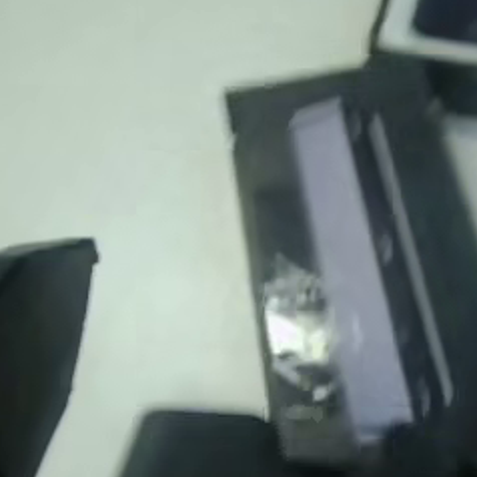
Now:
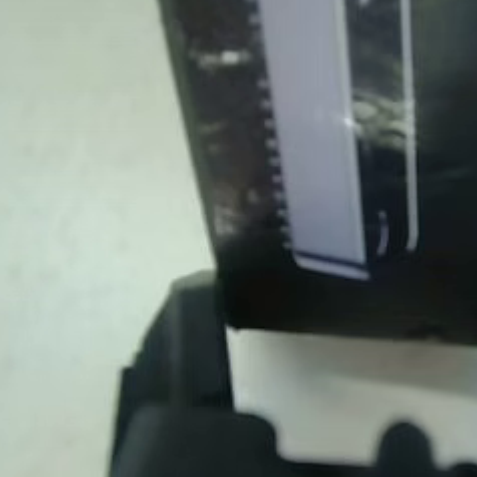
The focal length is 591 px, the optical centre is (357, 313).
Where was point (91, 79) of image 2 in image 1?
[248, 22]
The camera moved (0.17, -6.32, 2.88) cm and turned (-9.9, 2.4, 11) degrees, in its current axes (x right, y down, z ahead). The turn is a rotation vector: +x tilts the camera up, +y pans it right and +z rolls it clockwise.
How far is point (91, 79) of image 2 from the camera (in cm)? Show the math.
Same point in image 1: (248, 22)
Lens distortion: small
Corrected for the turn = (248, 22) rotated by (9.9, -2.4, -11) degrees = (138, -89)
Parallax in y = -89 - 79 = -168 px
Pixels from centre = -89 - 313 = -402 px
Depth = (focal length × move down - pixels from centre × move ahead) / parallax = (591 × (-6.32) - (-402) × 2.88) / (-168) = (-3735.12 - (-1157.76)) / (-168) = -2577.36 / (-168) = 15.3 cm
